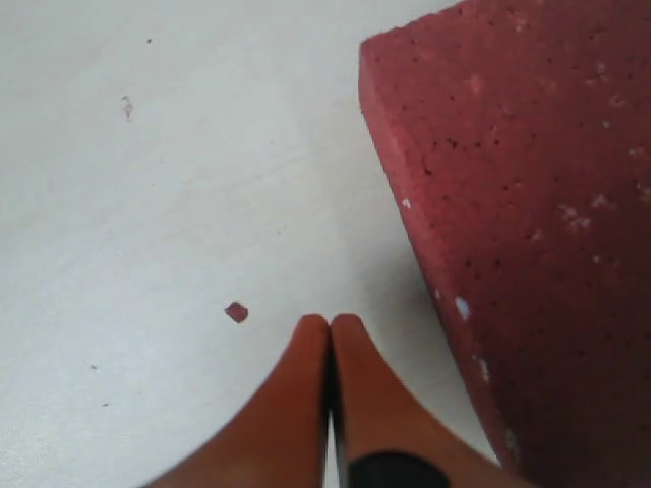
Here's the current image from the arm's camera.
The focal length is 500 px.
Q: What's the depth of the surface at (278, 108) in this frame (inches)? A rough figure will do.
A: 7 inches.
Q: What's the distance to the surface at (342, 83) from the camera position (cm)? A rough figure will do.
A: 17 centimetres.
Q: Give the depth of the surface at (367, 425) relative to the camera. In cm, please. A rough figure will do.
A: 7 centimetres.
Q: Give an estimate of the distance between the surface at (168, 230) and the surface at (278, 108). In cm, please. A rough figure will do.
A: 6 centimetres.
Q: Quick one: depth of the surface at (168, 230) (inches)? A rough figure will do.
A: 7 inches.
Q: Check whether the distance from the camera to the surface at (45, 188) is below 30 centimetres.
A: Yes.
